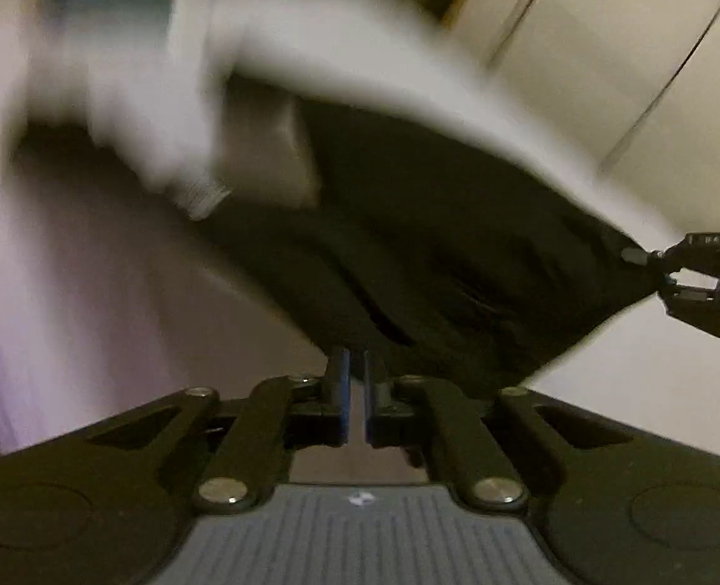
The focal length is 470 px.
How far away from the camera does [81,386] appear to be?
1.430ft

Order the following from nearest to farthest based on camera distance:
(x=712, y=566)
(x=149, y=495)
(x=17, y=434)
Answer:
(x=712, y=566) < (x=149, y=495) < (x=17, y=434)

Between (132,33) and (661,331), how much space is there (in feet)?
4.065

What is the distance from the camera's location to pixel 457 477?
0.069 metres

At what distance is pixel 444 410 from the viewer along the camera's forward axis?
0.094m

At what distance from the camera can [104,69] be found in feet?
2.428

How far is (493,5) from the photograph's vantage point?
78.36 inches

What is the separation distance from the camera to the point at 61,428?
0.406m

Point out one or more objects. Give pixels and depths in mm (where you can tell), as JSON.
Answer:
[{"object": "white bed", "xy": [54, 233], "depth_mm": 513}, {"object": "black garment", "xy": [432, 233]}]

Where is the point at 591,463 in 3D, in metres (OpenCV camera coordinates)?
(0.037, 0.029, 0.067)

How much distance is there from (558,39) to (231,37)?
167.8 cm

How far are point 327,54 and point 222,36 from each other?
0.277m

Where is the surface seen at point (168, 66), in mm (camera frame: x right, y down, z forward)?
(-389, -446, 817)

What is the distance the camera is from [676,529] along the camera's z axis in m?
0.048

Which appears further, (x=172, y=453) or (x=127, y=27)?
(x=127, y=27)

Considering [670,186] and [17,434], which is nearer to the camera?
[17,434]

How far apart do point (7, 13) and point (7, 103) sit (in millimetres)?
369

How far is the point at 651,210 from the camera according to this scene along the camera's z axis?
1959 mm
